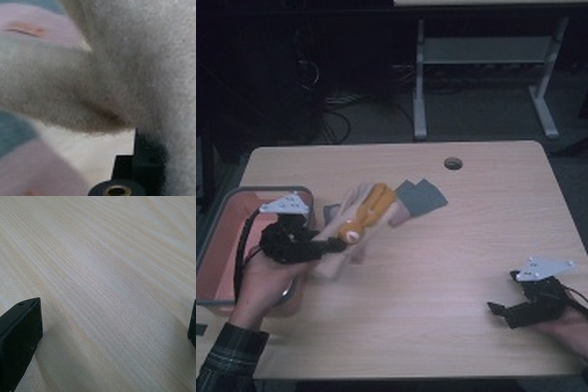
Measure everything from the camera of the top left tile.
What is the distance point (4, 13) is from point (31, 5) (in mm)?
24

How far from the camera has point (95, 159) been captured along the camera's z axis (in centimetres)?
25.4

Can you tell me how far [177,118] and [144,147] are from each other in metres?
0.02

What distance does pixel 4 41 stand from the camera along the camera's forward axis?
0.10 meters

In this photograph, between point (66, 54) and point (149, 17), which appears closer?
point (149, 17)

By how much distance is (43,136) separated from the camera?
0.26 m

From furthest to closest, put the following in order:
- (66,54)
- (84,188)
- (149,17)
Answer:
1. (84,188)
2. (66,54)
3. (149,17)

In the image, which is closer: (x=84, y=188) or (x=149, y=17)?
(x=149, y=17)

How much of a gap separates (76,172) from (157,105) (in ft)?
0.53

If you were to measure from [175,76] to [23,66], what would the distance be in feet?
0.14

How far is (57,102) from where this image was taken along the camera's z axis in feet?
0.33

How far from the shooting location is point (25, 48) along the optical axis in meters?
0.10

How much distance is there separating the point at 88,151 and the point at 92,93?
0.16m

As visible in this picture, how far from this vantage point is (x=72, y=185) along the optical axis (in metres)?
0.23

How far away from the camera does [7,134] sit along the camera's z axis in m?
0.25

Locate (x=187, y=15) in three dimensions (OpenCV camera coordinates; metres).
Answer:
(0.020, -0.018, 0.077)

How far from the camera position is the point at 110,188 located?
0.256ft

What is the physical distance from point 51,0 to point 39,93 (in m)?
0.25

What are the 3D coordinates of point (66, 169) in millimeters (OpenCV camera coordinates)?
(-20, 47, 237)

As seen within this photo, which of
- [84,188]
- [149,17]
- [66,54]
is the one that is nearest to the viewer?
[149,17]

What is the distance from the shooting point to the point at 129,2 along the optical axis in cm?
8.3

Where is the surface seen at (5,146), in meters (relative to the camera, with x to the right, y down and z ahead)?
(-0.059, 0.032, 0.247)
